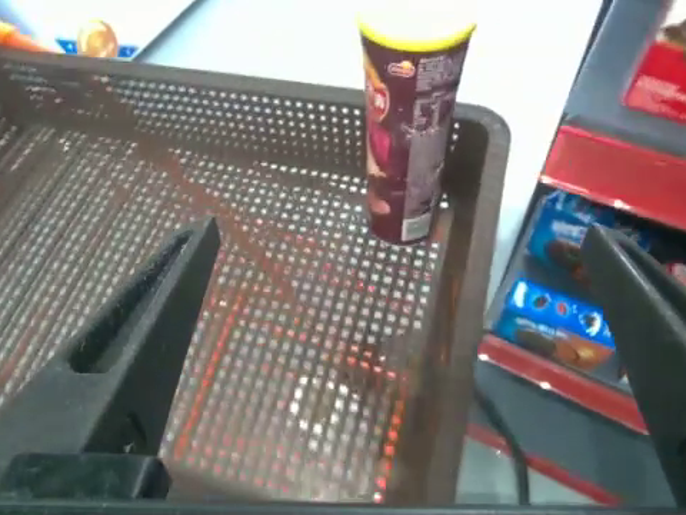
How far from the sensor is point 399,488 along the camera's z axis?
332 mm

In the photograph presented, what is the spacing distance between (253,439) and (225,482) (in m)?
0.035

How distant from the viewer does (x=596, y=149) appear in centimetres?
30.2

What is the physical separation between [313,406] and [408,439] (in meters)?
0.077

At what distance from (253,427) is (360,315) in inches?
4.83

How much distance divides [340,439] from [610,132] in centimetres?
28.6

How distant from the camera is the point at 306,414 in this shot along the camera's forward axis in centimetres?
36.6

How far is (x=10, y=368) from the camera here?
0.403 meters

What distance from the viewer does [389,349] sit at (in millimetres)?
383

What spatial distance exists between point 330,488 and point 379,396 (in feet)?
0.246

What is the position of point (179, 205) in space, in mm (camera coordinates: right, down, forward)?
(-160, -51, 470)

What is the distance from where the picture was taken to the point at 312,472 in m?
0.346

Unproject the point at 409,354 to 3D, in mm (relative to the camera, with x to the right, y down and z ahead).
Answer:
(54, 79, 380)

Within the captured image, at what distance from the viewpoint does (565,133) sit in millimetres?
305

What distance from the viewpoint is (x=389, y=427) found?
356mm

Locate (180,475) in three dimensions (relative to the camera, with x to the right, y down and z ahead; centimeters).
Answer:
(-12.0, 16.2, 35.1)

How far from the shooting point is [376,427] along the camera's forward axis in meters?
0.357
